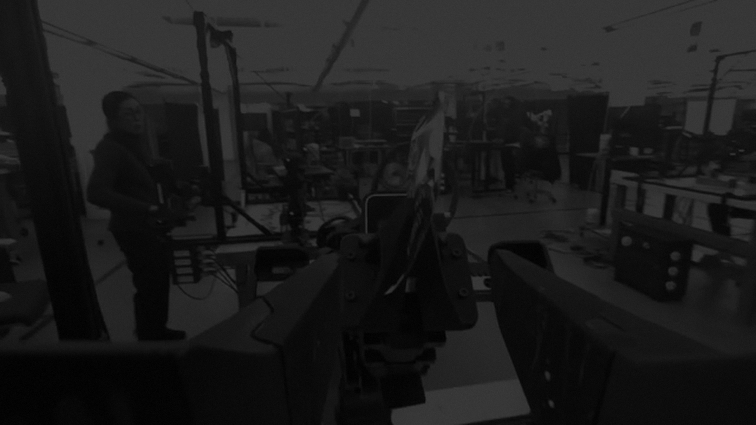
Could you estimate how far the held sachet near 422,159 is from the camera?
Around 15.1 cm.
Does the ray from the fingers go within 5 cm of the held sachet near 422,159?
yes
